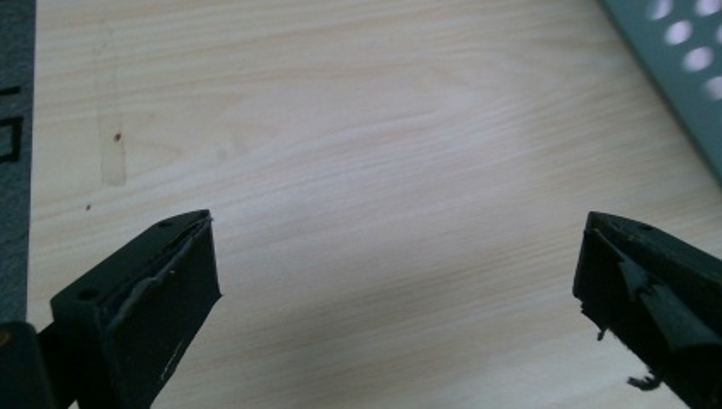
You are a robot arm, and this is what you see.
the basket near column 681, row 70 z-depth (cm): 16.4
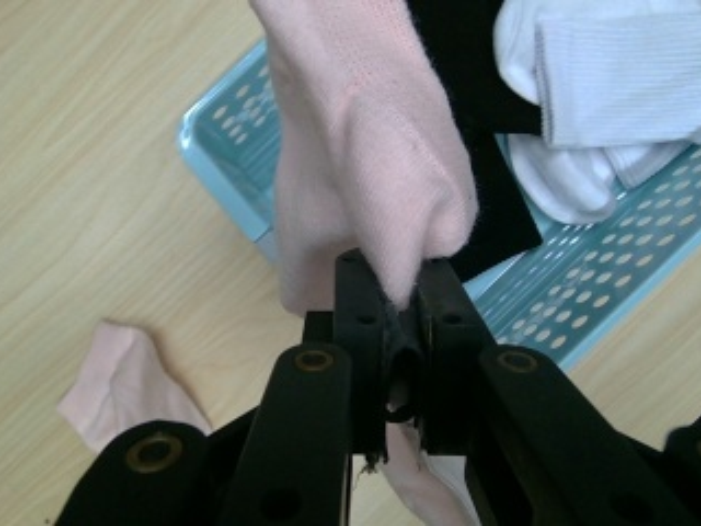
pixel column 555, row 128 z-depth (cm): 27.1
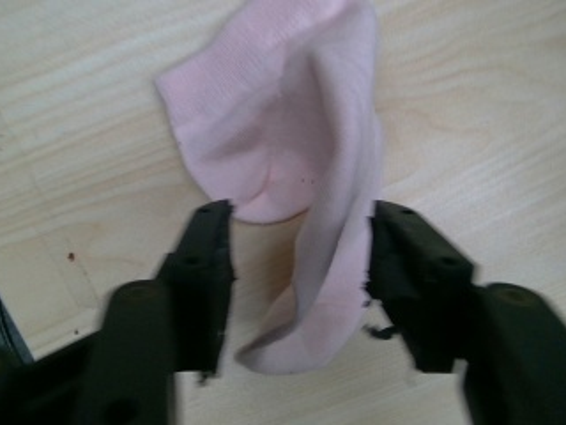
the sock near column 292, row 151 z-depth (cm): 14.9
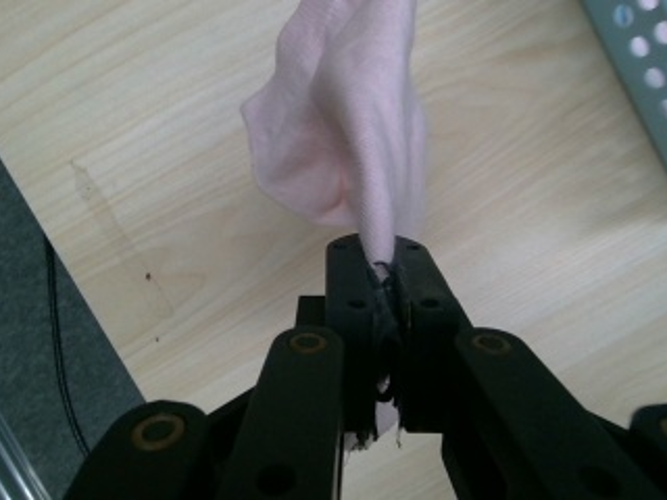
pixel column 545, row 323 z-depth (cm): 22.7
